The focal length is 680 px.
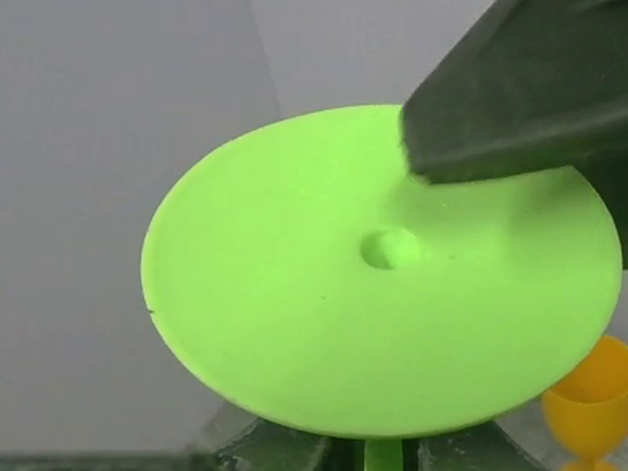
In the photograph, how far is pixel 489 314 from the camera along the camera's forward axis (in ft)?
0.304

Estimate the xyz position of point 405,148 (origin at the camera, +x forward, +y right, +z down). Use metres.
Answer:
(0.092, 0.013, -0.012)

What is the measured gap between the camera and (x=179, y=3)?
2.372ft

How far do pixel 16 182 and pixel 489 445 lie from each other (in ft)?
1.976

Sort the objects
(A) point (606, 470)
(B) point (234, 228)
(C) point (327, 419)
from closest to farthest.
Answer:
1. (C) point (327, 419)
2. (B) point (234, 228)
3. (A) point (606, 470)

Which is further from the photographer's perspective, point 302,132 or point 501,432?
point 302,132

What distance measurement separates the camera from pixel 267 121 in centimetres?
84.4

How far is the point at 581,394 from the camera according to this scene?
55.1cm

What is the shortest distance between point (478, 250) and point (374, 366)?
0.025 meters

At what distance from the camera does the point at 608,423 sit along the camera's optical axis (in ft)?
1.659

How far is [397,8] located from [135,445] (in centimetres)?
53.2

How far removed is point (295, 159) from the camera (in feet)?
0.389

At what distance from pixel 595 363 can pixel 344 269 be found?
51.0cm

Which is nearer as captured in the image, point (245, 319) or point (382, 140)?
point (245, 319)

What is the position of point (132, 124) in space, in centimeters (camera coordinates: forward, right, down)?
(70.0, -17.2, -10.7)

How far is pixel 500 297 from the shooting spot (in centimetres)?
9.4

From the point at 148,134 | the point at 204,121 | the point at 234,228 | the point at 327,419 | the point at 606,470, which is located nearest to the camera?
the point at 327,419

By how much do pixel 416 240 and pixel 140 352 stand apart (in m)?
0.678

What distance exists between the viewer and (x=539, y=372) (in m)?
0.086

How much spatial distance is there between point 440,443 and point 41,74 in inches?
24.20

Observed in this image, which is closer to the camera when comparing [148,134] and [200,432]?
[148,134]

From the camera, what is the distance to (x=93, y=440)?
709mm

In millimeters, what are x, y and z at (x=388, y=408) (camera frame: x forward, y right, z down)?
(84, 9, 22)
